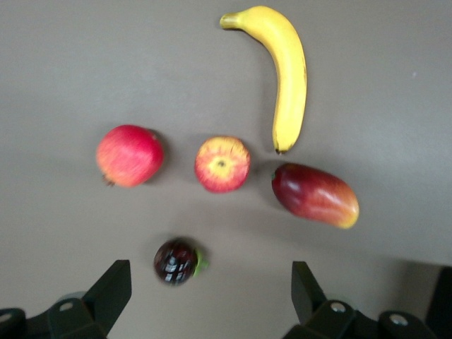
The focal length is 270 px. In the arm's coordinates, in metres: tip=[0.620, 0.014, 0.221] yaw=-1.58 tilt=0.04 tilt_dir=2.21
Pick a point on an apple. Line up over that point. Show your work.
Apple: pixel (222, 162)
Spot straight below the gripper: (225, 198)
Gap right in the image ≈ -0.001 m
Gap up in the image ≈ 0.056 m
Image right, in the arm's axes = (cos(yaw), sin(yaw)) = (cos(-1.58), sin(-1.58)) = (-0.009, -1.000)
Image up, in the arm's axes = (-sin(yaw), cos(yaw)) = (1.000, -0.009)
Move = gap right * image right + gap up * image up = -0.001 * (-0.009, -1.000) + 0.056 * (1.000, -0.009) = (0.056, 0.000) m
New position = tip + move = (0.620, 0.014) + (0.056, 0.000) = (0.676, 0.014) m
Distance to move = sqrt(0.056^2 + 0.000^2) = 0.056 m
Lined up before moving (within 0.02 m)? 0.056 >= 0.02, so no
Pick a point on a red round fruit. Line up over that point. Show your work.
Red round fruit: pixel (129, 155)
Spot straight below the gripper: (225, 198)
Gap right in the image ≈ -0.110 m
Gap up in the image ≈ 0.067 m
Image right, in the arm's axes = (cos(yaw), sin(yaw)) = (cos(-1.58), sin(-1.58)) = (-0.009, -1.000)
Image up, in the arm's axes = (-sin(yaw), cos(yaw)) = (1.000, -0.009)
Move = gap right * image right + gap up * image up = -0.110 * (-0.009, -1.000) + 0.067 * (1.000, -0.009) = (0.068, 0.109) m
New position = tip + move = (0.620, 0.014) + (0.068, 0.109) = (0.688, 0.123) m
Distance to move = sqrt(0.068^2 + 0.109^2) = 0.128 m
Lined up before moving (within 0.02 m)? 0.128 >= 0.02, so no
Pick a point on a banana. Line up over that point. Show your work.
Banana: pixel (261, 21)
Spot straight below the gripper: (225, 198)
Gap right in the image ≈ 0.051 m
Gap up in the image ≈ 0.223 m
Image right, in the arm's axes = (cos(yaw), sin(yaw)) = (cos(-1.58), sin(-1.58)) = (-0.009, -1.000)
Image up, in the arm's axes = (-sin(yaw), cos(yaw)) = (1.000, -0.009)
Move = gap right * image right + gap up * image up = 0.051 * (-0.009, -1.000) + 0.223 * (1.000, -0.009) = (0.223, -0.053) m
New position = tip + move = (0.620, 0.014) + (0.223, -0.053) = (0.843, -0.039) m
Distance to move = sqrt(0.223^2 + (-0.053)^2) = 0.229 m
Lined up before moving (within 0.02 m)? 0.229 >= 0.02, so no
